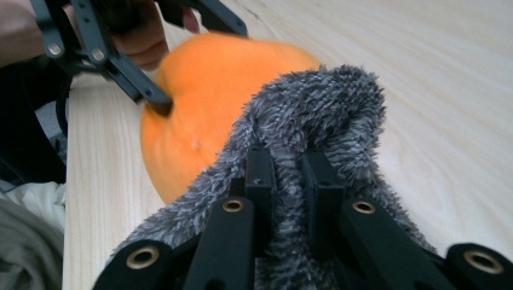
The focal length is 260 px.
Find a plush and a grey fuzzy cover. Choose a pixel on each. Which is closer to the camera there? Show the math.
Plush: at (218, 69), depth ≈ 13.4 cm
Grey fuzzy cover: at (316, 110), depth ≈ 8.5 cm
Compare the depths: 8.5 < 13.4
Closer: grey fuzzy cover
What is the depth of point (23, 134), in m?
0.378
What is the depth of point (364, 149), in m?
0.087
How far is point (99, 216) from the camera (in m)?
0.198
